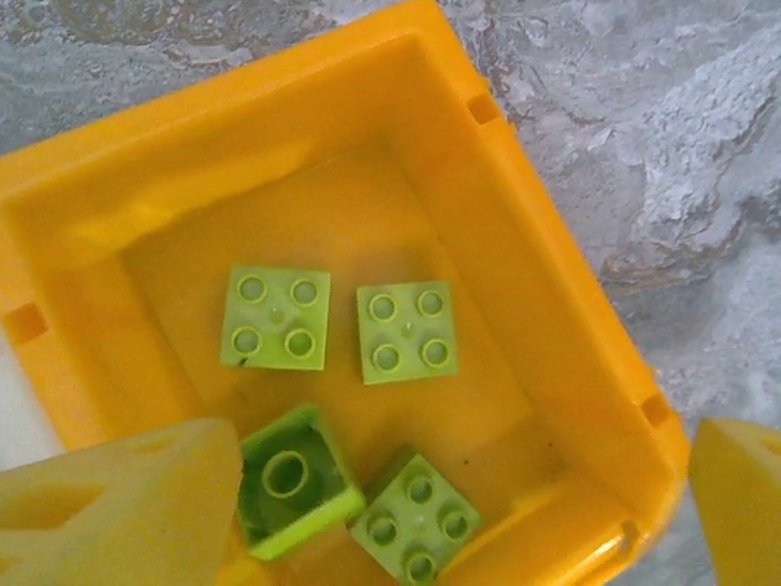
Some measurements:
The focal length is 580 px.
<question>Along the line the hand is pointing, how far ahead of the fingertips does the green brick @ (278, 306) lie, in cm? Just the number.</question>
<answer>8.5</answer>
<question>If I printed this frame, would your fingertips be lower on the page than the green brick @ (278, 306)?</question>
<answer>yes</answer>
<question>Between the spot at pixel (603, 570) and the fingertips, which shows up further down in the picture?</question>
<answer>the spot at pixel (603, 570)</answer>
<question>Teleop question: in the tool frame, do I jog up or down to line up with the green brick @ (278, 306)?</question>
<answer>down</answer>
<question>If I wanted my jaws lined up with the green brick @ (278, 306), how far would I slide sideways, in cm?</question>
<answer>left by 5.9</answer>
